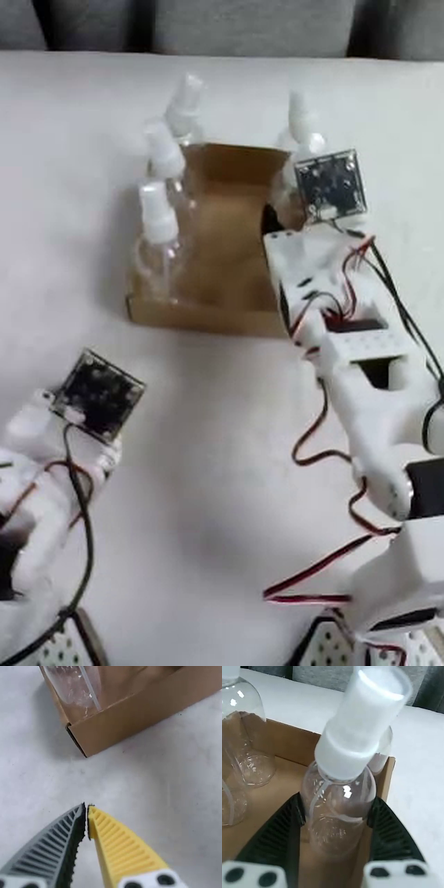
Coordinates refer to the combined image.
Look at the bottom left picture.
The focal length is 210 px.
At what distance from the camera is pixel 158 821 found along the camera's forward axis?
6.51 inches

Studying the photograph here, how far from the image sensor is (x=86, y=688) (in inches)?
5.91

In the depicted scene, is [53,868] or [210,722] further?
[210,722]

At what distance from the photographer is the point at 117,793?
0.600ft

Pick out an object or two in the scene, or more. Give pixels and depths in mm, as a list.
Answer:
- white table [8, 768]: 223 mm

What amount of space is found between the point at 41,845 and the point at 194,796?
0.124m

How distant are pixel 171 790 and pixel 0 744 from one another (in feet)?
0.653

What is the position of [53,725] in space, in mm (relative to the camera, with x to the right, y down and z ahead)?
(-66, -59, 238)

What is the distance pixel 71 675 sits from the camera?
141mm

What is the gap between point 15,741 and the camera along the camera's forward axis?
0.240 metres

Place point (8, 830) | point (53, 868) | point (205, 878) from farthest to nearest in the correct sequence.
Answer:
point (8, 830) → point (205, 878) → point (53, 868)

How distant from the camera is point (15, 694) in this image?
28.1cm

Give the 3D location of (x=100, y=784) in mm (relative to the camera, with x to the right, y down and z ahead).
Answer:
(-10, 7, 190)

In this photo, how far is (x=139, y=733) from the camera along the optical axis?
0.206 meters

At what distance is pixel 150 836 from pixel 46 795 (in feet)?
0.338

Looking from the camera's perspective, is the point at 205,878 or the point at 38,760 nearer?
the point at 205,878

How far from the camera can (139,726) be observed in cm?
19.5
